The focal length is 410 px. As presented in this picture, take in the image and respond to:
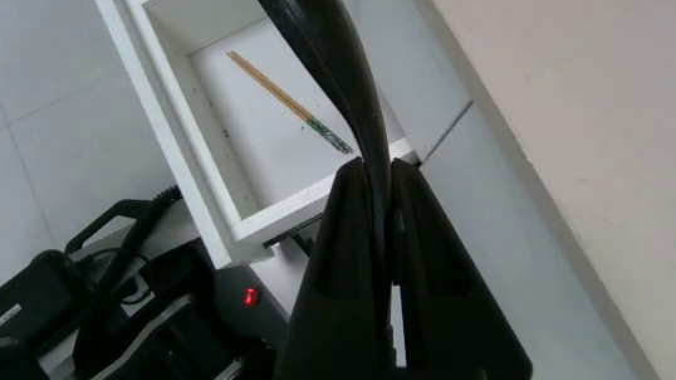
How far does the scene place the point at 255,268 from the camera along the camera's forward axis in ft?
2.35

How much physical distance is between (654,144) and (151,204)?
0.75 metres

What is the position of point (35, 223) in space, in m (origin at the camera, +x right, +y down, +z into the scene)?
(-0.717, 0.079, 0.989)

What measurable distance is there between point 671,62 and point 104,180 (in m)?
1.08

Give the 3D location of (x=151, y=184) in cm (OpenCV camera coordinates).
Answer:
(-44.0, -1.3, 97.8)

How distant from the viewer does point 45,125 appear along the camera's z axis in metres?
1.01

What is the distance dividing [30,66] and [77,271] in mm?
649

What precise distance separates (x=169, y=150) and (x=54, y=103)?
812 millimetres

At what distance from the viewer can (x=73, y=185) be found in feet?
3.26

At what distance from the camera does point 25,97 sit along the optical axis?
1.02 m

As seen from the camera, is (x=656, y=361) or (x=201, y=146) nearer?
(x=656, y=361)

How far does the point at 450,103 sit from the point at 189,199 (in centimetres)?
27.7

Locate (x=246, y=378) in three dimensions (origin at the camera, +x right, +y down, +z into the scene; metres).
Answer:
(-0.162, 0.334, 0.737)

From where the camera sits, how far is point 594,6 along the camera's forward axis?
0.487 ft

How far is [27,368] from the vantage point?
36.4 cm

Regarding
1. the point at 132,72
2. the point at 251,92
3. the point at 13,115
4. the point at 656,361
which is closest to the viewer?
the point at 656,361

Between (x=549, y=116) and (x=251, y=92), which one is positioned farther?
(x=251, y=92)

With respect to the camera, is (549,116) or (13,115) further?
(13,115)

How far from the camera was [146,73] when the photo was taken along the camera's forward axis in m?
0.43

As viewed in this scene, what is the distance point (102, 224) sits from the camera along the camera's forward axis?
0.77m

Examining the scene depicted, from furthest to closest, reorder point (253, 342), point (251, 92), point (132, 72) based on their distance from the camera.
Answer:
point (253, 342), point (251, 92), point (132, 72)

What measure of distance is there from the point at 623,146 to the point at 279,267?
622 millimetres

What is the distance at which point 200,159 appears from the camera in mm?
456
